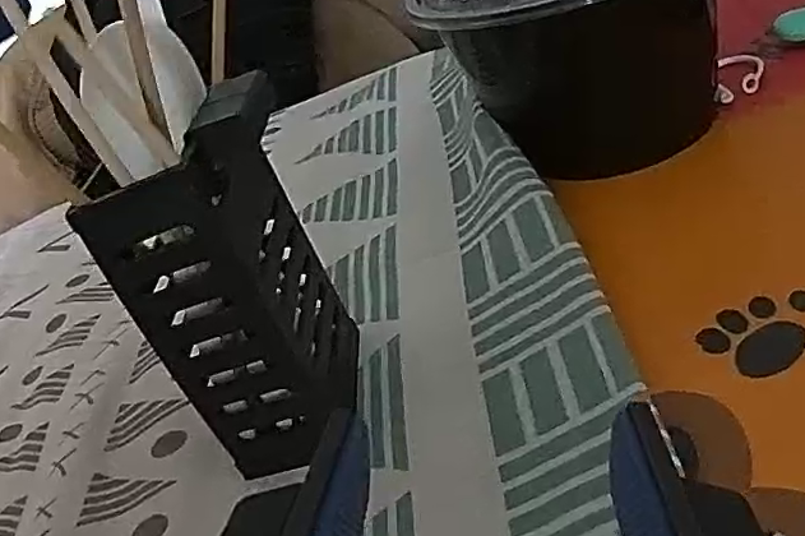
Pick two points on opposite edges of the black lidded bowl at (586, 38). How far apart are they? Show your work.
True size: about 13.4 cm
Edge pixels: (439, 39), (717, 39)
Apparent size = 717 - 439 = 278 px
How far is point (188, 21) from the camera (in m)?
0.655
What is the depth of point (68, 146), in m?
0.687
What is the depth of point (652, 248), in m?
0.327
